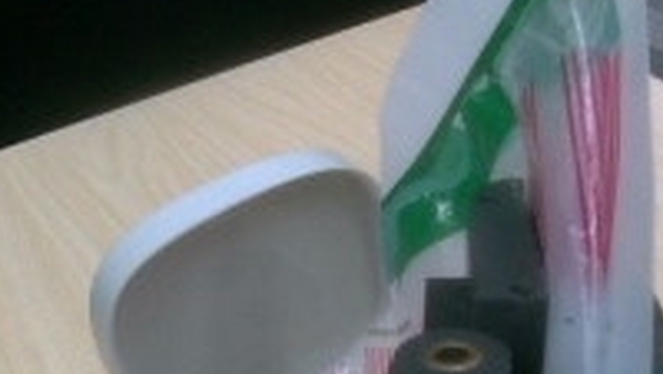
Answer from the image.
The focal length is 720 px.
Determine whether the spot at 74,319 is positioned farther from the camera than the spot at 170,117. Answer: Nope
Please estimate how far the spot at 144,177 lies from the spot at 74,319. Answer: Around 11.4 cm
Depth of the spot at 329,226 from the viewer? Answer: Around 18.0 cm
